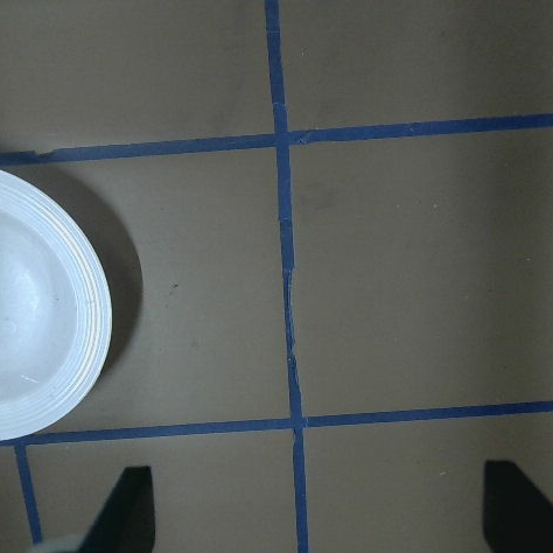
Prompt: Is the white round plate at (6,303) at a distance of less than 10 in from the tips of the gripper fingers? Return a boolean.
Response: false

